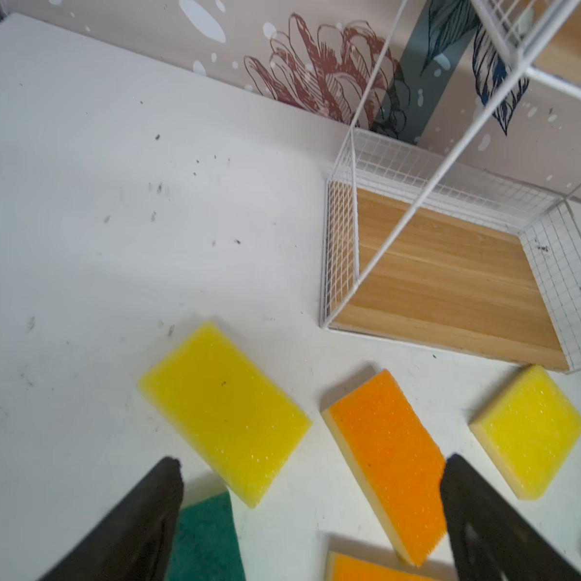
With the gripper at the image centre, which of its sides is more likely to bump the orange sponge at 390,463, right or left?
Right.
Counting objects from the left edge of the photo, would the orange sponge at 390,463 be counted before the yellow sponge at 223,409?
No.
